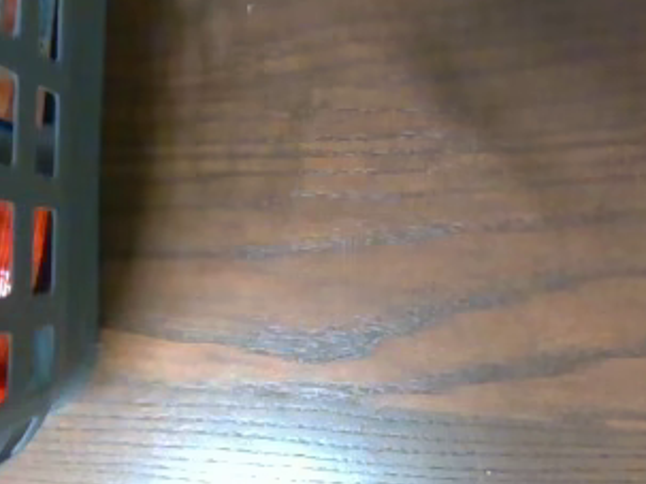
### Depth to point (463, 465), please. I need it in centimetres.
around 22.4 centimetres

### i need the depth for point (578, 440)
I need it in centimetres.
around 21.6 centimetres

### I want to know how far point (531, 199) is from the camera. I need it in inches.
around 8.8 inches

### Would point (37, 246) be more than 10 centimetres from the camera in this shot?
yep

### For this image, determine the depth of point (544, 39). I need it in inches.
around 8.9 inches

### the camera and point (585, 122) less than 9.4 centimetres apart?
nope

